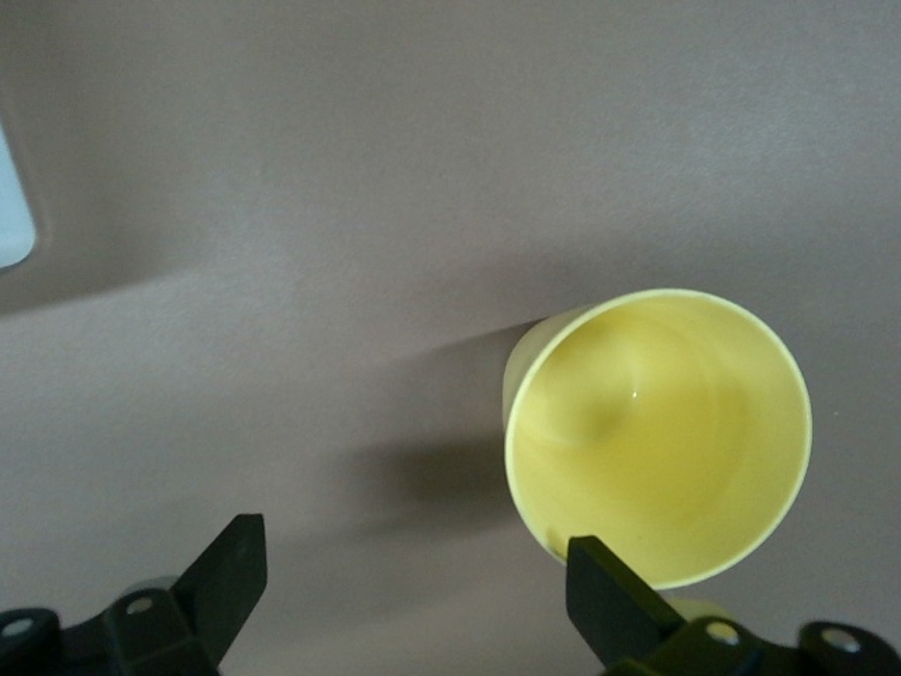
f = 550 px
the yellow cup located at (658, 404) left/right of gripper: right
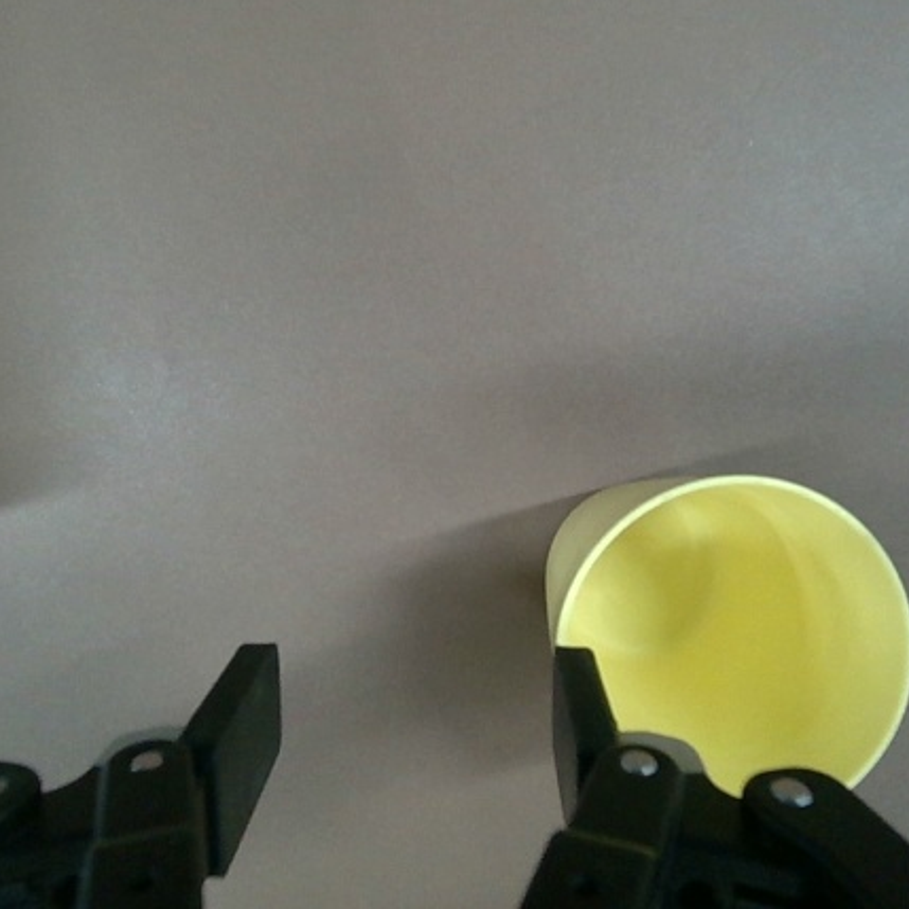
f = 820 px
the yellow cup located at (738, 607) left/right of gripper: right
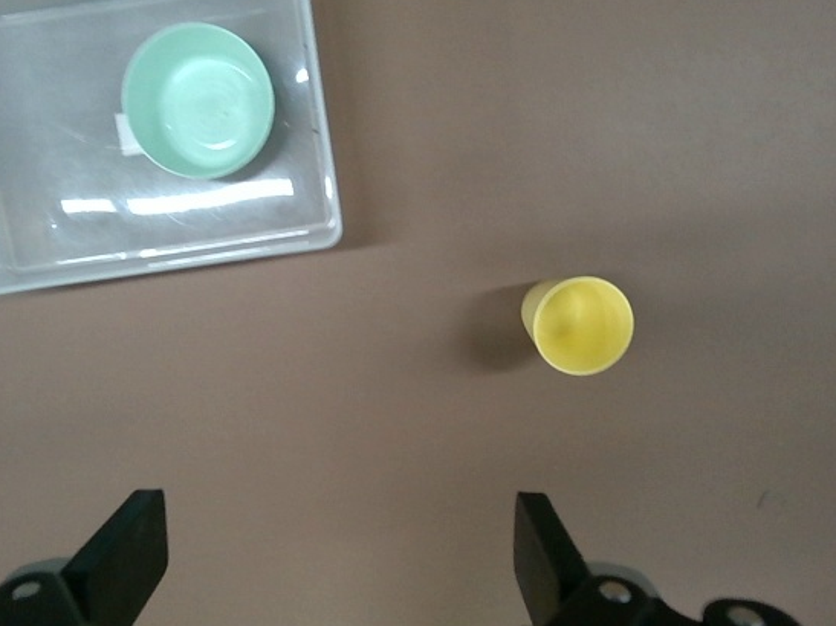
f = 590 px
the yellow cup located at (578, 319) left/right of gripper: right
